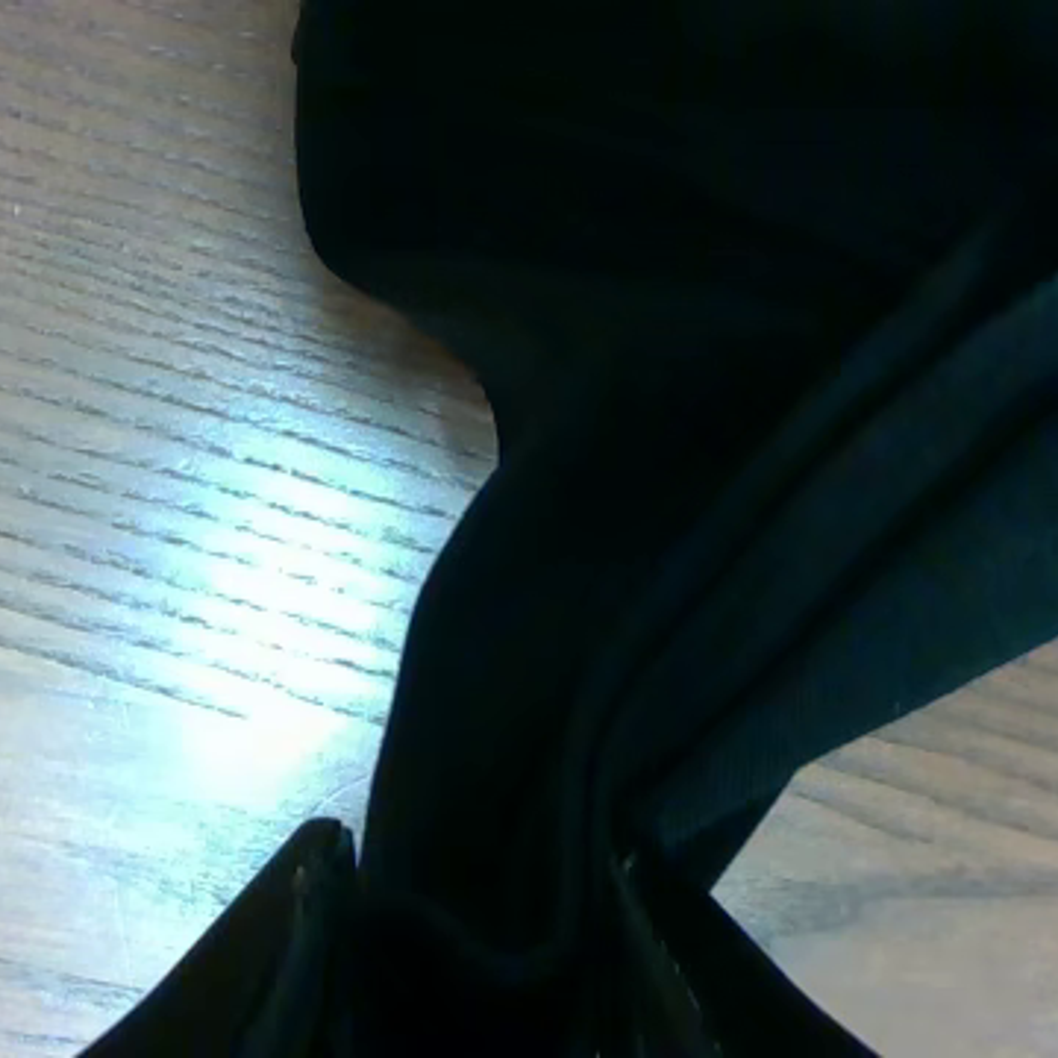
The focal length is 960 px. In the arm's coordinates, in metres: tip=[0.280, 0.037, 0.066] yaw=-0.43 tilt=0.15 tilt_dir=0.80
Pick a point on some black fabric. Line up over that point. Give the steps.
Black fabric: at (886, 274)
Going straight down, the gripper lands at: (446, 584)
Offset right in the picture ≈ 0.069 m
Offset up in the picture ≈ 0.054 m
Picture right, in the arm's axes = (cos(yaw), sin(yaw)) = (cos(-0.43), sin(-0.43)) = (0.909, -0.417)
Picture up, in the arm's axes = (-sin(yaw), cos(yaw)) = (0.417, 0.909)
Move = offset right * picture right + offset up * picture up = 0.069 * (0.909, -0.417) + 0.054 * (0.417, 0.909) = (0.085, 0.020) m
Target = tip + move = (0.280, 0.037) + (0.085, 0.020) = (0.365, 0.057) m
Length of the move = sqrt(0.085^2 + 0.020^2) = 0.087 m
Lined up already (within 0.02 m)? 0.087 >= 0.02, so no
